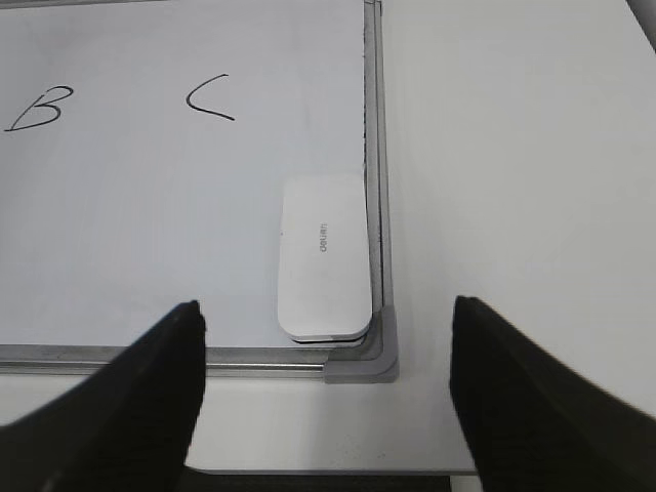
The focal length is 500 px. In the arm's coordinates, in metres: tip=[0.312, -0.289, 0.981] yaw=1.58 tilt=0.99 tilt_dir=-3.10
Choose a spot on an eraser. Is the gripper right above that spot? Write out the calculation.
Eraser: pixel (325, 257)
Going straight down, the gripper lands at: (338, 459)
Offset right in the picture ≈ -0.005 m
Offset up in the picture ≈ 0.127 m
Picture right, in the arm's axes = (cos(yaw), sin(yaw)) = (cos(1.58), sin(1.58)) = (-0.009, 1.000)
Picture up, in the arm's axes = (-sin(yaw), cos(yaw)) = (-1.000, -0.009)
Move = offset right · picture right + offset up · picture up = -0.005 · (-0.009, 1.000) + 0.127 · (-1.000, -0.009) = (-0.127, -0.006) m
New position = tip + move = (0.312, -0.289) + (-0.127, -0.006) = (0.185, -0.295) m
Length of the move = √((-0.127)² + (-0.006)²) = 0.127 m
Lined up (within 0.02 m)? 0.127 ≥ 0.02, so no
